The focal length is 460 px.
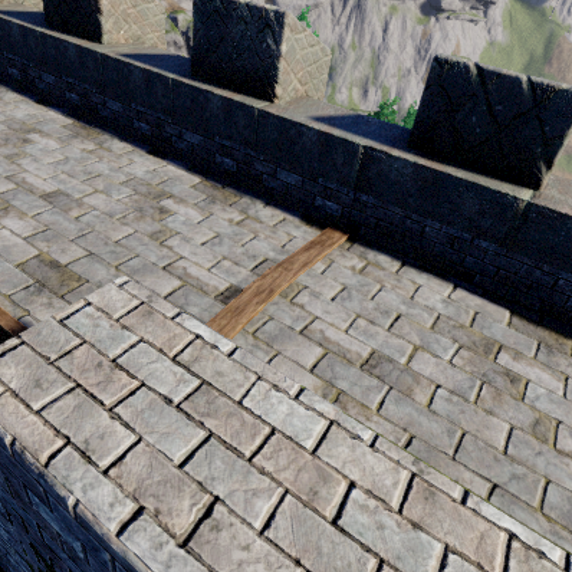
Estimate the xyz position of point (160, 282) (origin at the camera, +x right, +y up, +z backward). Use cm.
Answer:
(-115, 4, -417)

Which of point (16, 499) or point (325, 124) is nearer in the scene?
point (16, 499)

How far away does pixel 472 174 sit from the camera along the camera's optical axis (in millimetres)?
4422

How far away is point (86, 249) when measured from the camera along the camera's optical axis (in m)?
4.41

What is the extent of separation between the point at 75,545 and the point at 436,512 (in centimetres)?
146

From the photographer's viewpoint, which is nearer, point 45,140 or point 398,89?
point 45,140

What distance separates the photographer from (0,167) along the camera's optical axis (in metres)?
5.36

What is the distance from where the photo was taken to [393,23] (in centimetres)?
7535

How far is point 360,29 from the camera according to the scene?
75.3 m

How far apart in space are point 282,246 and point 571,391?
289cm

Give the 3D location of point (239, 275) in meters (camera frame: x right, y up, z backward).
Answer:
(-0.45, 0.11, -4.40)

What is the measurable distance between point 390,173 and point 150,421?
143 inches

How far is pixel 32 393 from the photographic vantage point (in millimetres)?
1944

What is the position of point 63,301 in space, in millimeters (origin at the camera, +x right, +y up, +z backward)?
(-1855, -119, -3821)

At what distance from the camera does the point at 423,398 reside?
3.57 m

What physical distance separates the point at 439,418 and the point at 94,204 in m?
4.07

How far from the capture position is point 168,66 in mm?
5948

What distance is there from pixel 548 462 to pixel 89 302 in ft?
10.4

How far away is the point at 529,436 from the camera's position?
3432 millimetres

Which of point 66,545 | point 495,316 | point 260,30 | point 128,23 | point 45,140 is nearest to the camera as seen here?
point 66,545

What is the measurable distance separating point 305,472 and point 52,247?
3.57m

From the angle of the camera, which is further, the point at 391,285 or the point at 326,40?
the point at 326,40

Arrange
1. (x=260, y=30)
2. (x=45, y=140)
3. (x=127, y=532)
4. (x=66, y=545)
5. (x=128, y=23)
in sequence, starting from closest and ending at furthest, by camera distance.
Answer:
(x=127, y=532) → (x=66, y=545) → (x=260, y=30) → (x=45, y=140) → (x=128, y=23)
